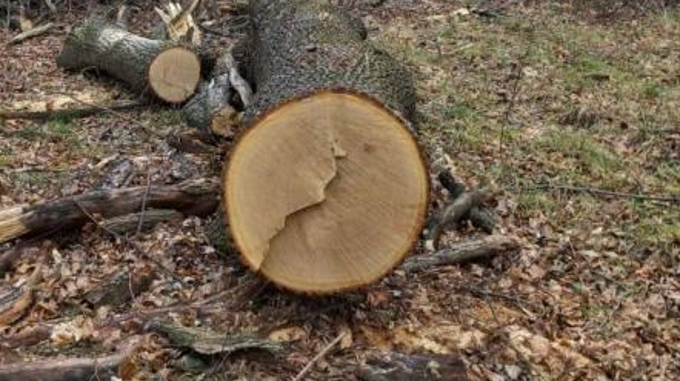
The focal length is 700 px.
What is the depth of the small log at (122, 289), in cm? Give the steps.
Opposite edges: (93, 308), (149, 272)
True size: about 30.4 cm
Size in pixels = sqrt((149 - 93)^2 + (308 - 272)^2) = 67 px
Distance = focal length * true size / size in pixels = 700 * 30.4 / 67 = 317.6 cm
